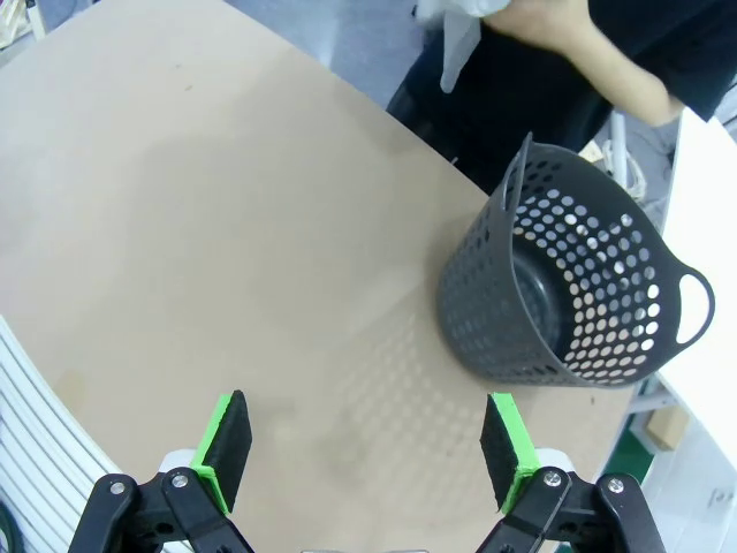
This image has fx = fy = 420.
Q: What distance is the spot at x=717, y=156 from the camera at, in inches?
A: 38.9 inches
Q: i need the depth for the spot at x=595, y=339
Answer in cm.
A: 46.8 centimeters
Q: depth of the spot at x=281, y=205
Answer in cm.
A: 50.2 centimeters
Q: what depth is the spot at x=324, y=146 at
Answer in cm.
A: 54.7 centimeters
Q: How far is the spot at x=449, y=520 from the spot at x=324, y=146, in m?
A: 0.505 meters
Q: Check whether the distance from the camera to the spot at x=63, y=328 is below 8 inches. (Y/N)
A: N
